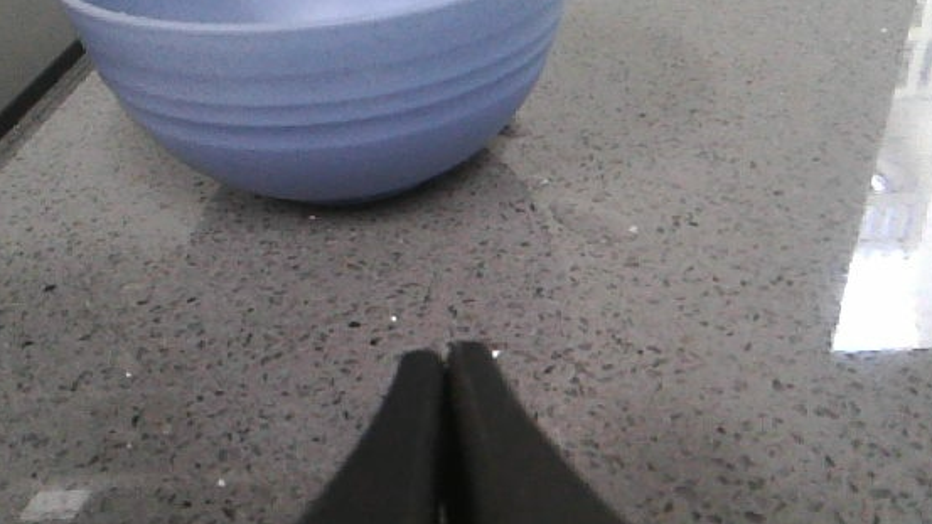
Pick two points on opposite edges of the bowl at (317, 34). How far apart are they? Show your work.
Real size ≈ 12.2 cm
Edge pixels: (94, 63), (559, 21)
Apparent size = √((559 − 94)² + (63 − 21)²) = 467 px
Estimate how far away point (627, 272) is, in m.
0.22
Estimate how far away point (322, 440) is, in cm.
17.7
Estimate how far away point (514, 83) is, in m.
0.22
